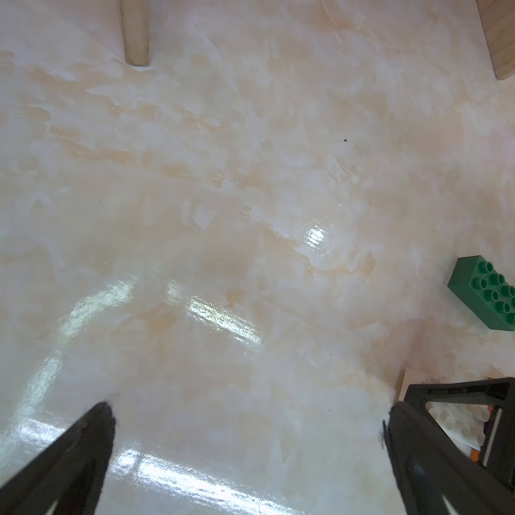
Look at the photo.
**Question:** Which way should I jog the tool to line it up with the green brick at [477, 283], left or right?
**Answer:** Right.

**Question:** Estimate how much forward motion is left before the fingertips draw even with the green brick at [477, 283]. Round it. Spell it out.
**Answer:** Fourteen centimetres.

